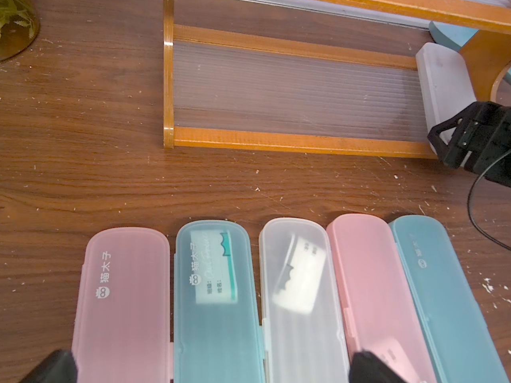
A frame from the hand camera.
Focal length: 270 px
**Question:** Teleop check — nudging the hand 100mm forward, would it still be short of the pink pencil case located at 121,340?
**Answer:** No.

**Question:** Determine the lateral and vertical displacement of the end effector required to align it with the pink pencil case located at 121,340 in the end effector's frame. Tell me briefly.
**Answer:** The gripper should go 80mm left and 100mm down.

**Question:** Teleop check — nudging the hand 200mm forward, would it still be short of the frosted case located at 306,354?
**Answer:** No.

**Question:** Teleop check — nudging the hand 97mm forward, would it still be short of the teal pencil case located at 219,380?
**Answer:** No.

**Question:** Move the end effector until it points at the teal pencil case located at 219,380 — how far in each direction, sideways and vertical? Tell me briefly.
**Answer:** That's 2mm left and 128mm down.

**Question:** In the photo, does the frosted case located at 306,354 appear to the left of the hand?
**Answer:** No.

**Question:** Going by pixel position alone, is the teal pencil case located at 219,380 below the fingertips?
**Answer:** Yes.

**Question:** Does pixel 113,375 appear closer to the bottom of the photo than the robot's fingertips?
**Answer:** Yes.

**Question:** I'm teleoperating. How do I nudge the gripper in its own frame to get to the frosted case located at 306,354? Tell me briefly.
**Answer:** It's 76mm right, 131mm down and 95mm forward in the gripper's frame.

